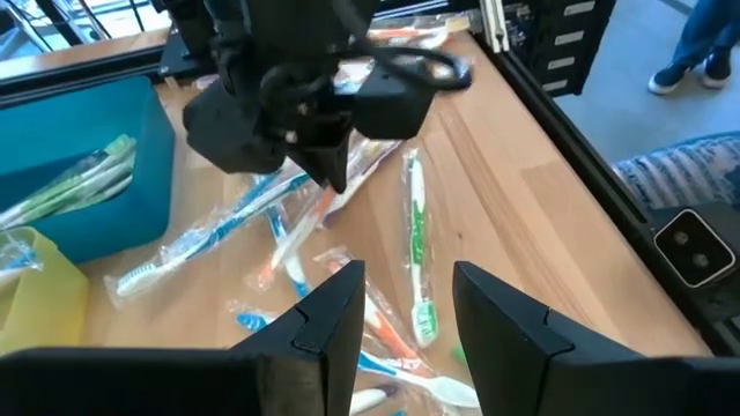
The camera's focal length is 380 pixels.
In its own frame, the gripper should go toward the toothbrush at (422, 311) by 2.6 cm to the right and 10.7 cm down.
